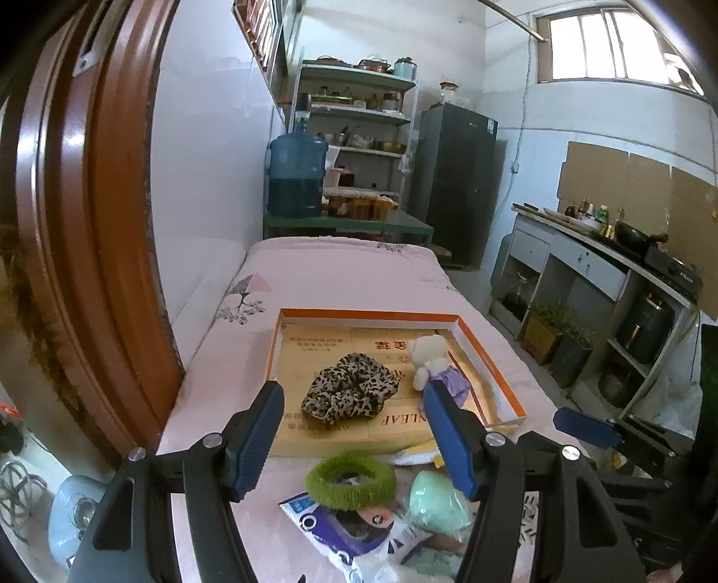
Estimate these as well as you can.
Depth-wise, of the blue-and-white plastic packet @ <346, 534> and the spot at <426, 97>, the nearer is the blue-and-white plastic packet @ <346, 534>.
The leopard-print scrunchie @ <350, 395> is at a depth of 11.4 inches.
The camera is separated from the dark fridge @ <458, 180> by 80.3 inches.
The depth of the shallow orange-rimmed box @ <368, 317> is 17.0 inches.
